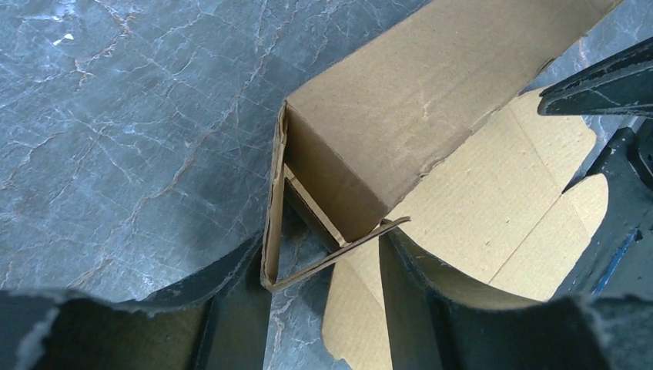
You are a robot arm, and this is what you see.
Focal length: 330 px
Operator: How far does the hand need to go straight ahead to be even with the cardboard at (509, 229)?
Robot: 4.6 cm
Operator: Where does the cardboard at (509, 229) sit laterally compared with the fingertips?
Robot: Right by 13.0 cm
